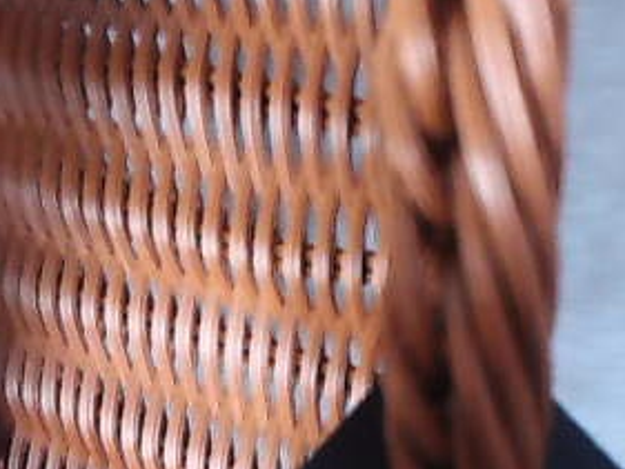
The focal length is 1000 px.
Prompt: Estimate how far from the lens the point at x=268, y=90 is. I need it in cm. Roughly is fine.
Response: 18

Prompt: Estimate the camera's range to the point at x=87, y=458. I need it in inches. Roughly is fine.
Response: 8

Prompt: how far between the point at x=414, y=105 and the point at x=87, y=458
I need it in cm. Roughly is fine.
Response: 15

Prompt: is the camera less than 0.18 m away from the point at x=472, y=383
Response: yes

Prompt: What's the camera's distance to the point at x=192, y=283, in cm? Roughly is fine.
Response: 19

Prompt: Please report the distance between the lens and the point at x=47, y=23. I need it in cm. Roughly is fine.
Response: 20

